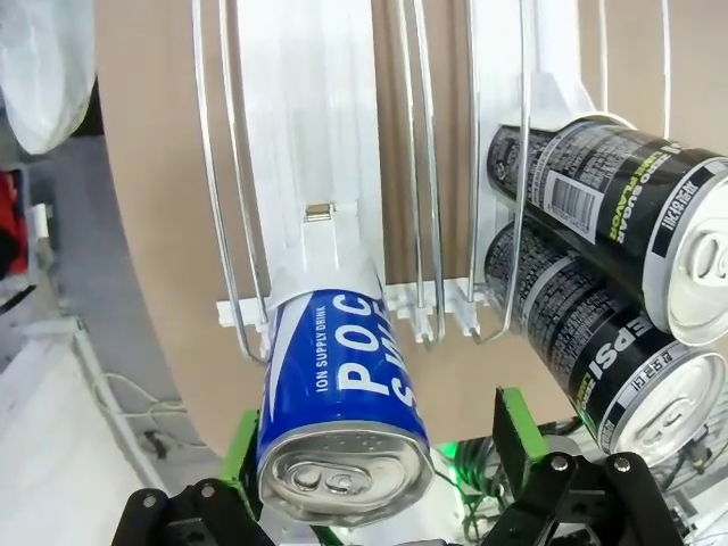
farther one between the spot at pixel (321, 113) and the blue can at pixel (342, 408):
The spot at pixel (321, 113).
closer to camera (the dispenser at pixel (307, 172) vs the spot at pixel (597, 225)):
The spot at pixel (597, 225).
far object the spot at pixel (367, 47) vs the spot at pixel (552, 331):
The spot at pixel (367, 47).
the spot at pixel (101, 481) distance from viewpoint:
122 cm.
